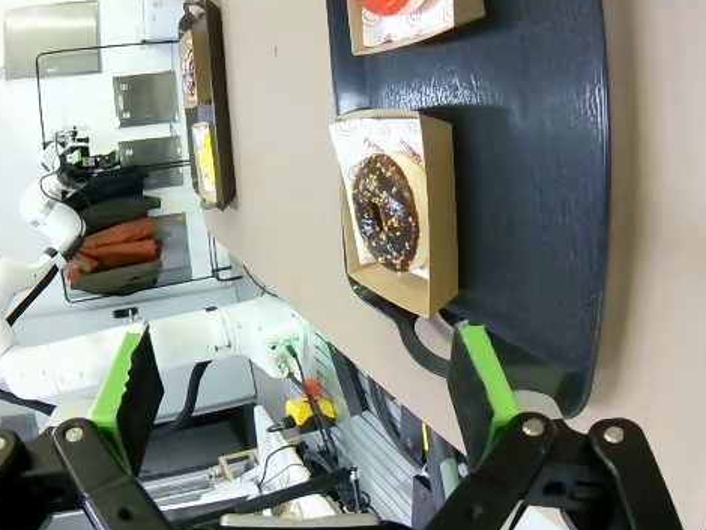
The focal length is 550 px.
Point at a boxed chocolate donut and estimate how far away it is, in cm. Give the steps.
Pixel: (395, 153)
Endpoints: (390, 111), (401, 306)
Apparent size = √((401 - 390)² + (306 - 111)²) = 195 px
True size ≈ 15.0 cm
Distance = focal length · true size / apparent size = 550 · 15.0 / 195 = 42.3 cm
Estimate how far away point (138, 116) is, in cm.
435.8
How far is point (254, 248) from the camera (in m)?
0.892
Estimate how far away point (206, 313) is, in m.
1.143
